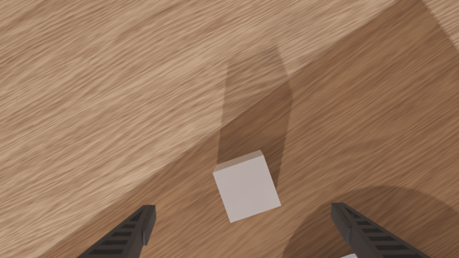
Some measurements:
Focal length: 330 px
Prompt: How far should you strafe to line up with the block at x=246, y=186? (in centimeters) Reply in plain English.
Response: Around 0.6 cm to the right.

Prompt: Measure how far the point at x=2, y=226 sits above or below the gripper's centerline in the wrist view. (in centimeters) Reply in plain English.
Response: 7.6 cm down.

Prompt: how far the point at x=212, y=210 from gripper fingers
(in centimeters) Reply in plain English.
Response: My estimate: 12.2 cm.

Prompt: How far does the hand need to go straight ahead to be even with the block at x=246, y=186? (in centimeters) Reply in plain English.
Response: Close to 7.2 cm.

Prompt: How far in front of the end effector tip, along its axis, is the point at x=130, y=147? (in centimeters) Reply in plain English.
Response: Around 12.3 cm forward.

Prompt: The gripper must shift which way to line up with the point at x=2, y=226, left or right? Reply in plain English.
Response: Hmm, left.

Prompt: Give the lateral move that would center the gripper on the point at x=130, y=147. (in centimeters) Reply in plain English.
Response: I'd say 9.0 cm to the left.

